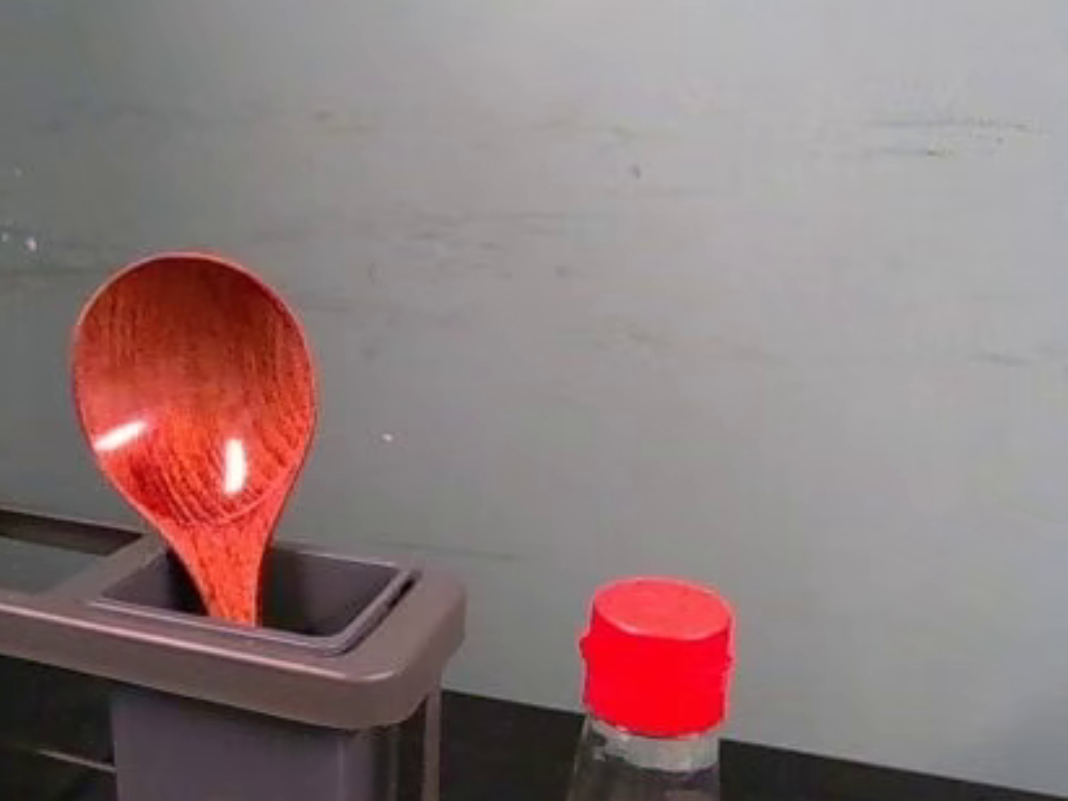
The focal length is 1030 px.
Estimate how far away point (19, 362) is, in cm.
90.9
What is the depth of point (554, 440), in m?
0.775
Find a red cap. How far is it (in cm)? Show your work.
Location: (661, 633)
Endpoints: (657, 578), (657, 734)
Apparent size = 734 - 578 = 156 px
Physical size: about 3.3 cm
Distance from the camera = focal length * physical size / apparent size = 1030 * 3.3 / 156 = 21.8 cm
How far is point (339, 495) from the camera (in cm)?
84.5
